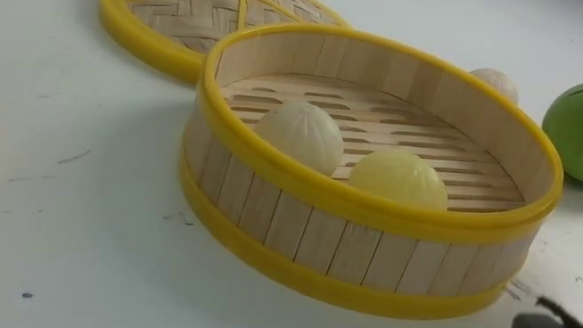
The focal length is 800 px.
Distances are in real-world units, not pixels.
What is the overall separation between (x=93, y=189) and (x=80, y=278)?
0.074m

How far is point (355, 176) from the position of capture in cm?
44.3

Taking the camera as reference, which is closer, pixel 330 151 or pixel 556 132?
pixel 330 151

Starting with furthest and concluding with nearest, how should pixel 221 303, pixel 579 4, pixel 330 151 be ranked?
pixel 579 4, pixel 330 151, pixel 221 303

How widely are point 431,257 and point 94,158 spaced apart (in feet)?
0.664

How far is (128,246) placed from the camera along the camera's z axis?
0.413 meters

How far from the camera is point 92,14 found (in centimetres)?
63.8

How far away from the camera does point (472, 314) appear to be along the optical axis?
0.453m

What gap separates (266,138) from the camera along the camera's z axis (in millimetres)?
452

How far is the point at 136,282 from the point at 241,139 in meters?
0.090

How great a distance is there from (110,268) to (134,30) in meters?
0.248

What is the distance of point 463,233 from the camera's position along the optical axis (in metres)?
0.411

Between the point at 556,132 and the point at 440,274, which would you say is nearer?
the point at 440,274

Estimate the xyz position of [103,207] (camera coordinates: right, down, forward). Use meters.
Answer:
(-0.102, 0.024, 0.434)

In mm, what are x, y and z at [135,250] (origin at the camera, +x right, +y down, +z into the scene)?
(-80, 45, 412)

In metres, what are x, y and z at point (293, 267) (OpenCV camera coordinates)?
(0.001, 0.054, 0.420)

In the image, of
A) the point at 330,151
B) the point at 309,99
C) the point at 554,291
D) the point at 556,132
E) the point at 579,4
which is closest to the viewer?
the point at 330,151

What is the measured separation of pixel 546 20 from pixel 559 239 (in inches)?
20.42

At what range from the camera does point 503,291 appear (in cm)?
48.0

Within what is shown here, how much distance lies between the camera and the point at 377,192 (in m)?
0.428

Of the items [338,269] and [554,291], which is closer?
[338,269]

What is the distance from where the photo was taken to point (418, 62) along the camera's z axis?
584 mm

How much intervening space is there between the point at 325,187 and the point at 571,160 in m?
0.285
